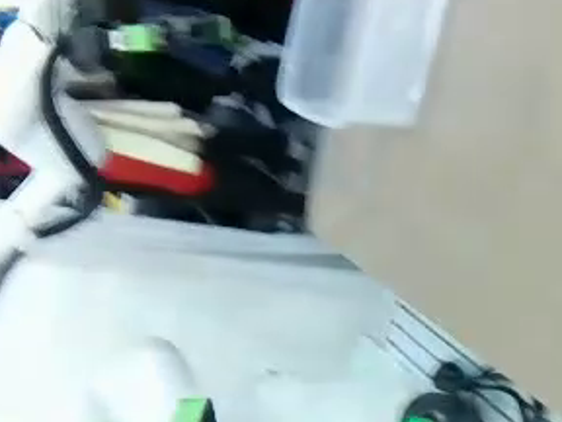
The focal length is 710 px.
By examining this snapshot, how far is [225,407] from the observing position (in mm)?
878

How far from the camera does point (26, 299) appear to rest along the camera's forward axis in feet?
5.989

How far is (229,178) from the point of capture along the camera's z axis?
7.667 ft

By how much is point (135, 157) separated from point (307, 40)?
119.5 centimetres

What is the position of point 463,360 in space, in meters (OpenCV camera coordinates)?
(0.228, 0.191, 0.859)

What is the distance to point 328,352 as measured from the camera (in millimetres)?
2207

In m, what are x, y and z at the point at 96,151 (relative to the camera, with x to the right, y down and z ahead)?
(-0.223, -0.070, 0.828)

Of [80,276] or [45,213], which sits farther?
[80,276]

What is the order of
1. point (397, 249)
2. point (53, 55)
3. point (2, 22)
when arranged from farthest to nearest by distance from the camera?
point (2, 22)
point (397, 249)
point (53, 55)

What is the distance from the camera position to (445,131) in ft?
2.464

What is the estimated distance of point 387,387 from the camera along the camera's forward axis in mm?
977

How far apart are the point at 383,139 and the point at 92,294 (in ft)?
4.094

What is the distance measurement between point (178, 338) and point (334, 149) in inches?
46.27

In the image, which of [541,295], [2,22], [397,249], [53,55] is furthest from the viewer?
[2,22]

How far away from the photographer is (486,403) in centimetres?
81.7

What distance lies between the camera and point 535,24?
631mm

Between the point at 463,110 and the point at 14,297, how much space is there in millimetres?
1463

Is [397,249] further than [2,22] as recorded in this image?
No

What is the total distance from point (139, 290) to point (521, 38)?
1.481 m

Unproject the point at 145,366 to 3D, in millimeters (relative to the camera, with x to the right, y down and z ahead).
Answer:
(-171, 190, 852)

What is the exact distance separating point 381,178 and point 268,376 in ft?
1.012

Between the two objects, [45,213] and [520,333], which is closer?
[520,333]

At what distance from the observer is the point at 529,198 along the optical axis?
0.615 metres
